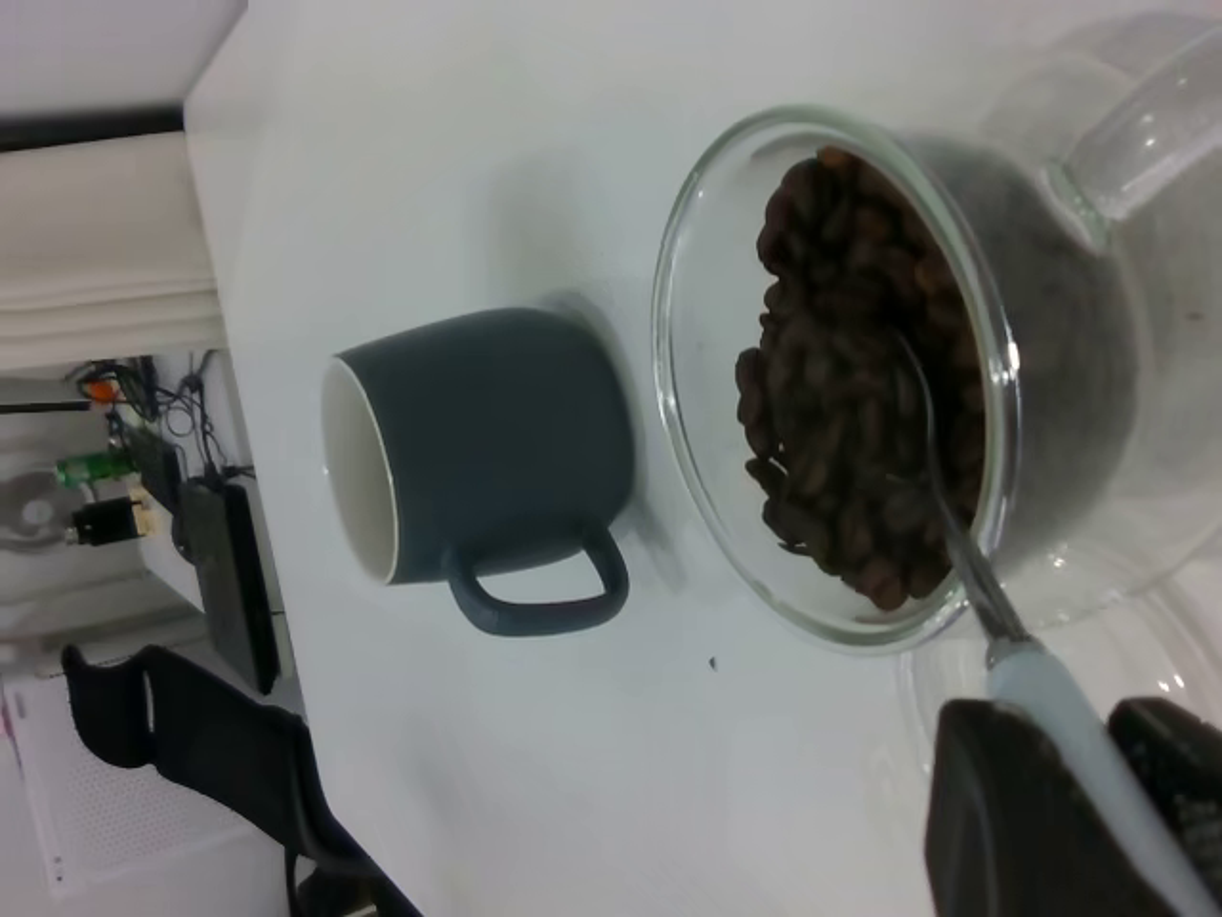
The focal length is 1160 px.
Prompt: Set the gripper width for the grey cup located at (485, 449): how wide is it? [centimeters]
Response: Roughly 11.1 centimeters

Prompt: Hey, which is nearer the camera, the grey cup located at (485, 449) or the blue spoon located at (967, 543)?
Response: The blue spoon

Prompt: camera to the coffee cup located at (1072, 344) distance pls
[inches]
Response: Roughly 6.4 inches

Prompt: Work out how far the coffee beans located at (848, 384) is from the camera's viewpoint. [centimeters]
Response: Roughly 18.3 centimeters

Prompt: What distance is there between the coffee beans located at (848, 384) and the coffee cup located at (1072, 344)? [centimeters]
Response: Roughly 3.4 centimeters

